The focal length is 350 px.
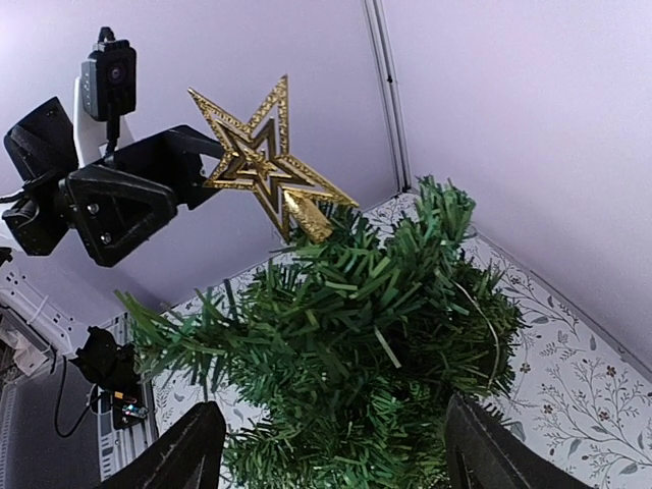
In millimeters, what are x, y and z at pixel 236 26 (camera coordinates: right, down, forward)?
(-166, -396, 539)

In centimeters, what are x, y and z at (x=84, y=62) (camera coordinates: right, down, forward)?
(-15.8, -11.7, 16.6)

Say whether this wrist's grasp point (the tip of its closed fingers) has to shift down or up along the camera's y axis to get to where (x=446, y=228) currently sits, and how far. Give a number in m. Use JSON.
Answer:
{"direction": "up", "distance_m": 0.058}

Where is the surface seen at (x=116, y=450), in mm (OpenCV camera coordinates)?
(-375, 369, 462)

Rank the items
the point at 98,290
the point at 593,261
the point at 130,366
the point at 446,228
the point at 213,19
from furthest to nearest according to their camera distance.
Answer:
the point at 98,290, the point at 130,366, the point at 213,19, the point at 593,261, the point at 446,228

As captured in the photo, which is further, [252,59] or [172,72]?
[252,59]

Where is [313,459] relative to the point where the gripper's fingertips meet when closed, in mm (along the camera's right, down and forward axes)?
(-9, 59, 61)

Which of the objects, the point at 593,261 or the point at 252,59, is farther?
the point at 252,59

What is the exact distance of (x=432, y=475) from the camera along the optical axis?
0.141m

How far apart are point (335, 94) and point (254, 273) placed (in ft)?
1.396

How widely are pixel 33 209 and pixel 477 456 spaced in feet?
1.168

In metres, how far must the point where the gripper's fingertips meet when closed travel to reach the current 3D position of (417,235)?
0.082

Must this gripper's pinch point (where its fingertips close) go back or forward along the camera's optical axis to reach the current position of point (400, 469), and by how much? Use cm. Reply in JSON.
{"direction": "forward", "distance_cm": 4.7}

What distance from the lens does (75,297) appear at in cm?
66.4

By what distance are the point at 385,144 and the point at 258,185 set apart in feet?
2.309

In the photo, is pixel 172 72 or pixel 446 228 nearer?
pixel 446 228

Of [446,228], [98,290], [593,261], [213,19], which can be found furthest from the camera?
[98,290]

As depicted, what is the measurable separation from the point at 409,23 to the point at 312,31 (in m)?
0.190

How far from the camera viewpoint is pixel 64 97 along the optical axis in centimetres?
45.9

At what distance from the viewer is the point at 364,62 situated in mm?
680

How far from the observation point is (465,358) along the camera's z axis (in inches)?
6.22

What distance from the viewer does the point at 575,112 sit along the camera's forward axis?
0.356m

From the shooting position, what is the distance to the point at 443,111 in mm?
617

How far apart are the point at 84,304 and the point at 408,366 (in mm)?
819

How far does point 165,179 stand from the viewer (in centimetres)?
24.6

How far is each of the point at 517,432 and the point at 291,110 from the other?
68.8 centimetres

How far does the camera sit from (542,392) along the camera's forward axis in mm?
398
